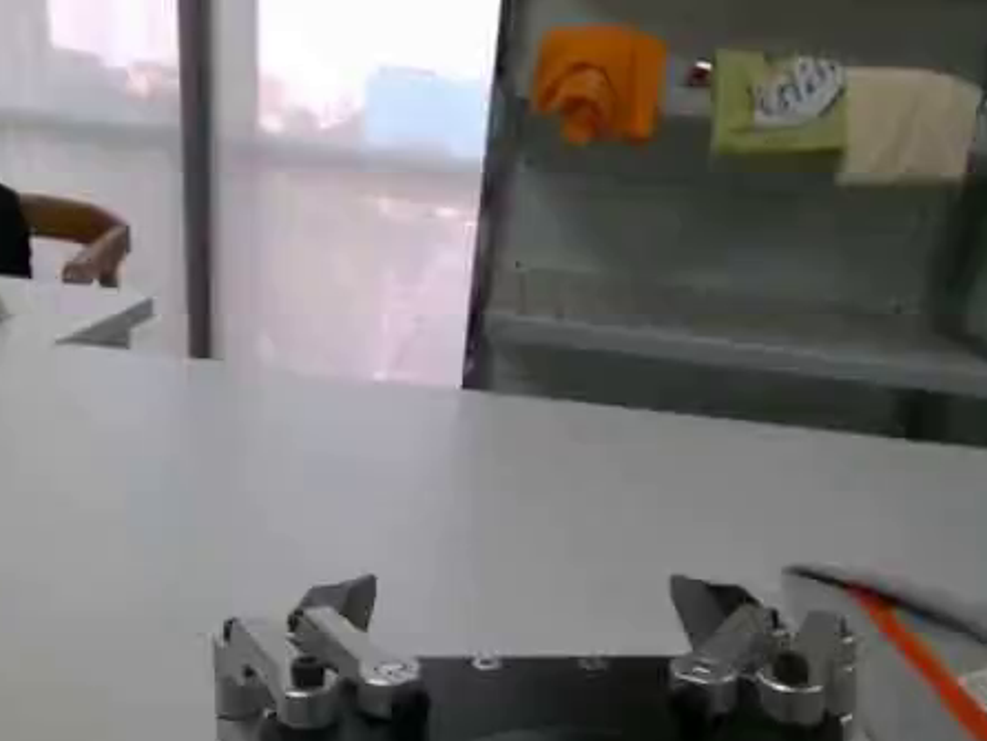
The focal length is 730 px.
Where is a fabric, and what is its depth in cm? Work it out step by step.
Pixel: (600, 69)
Edges: (534, 86), (662, 86)
Size in pixels = 662 − 534 = 128 px
True size ≈ 18.3 cm
Depth = focal length × true size / size in pixels = 730 × 18.3 / 128 = 104.4 cm
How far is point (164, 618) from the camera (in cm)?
32.0
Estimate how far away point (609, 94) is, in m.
1.033
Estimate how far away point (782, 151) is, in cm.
105.0
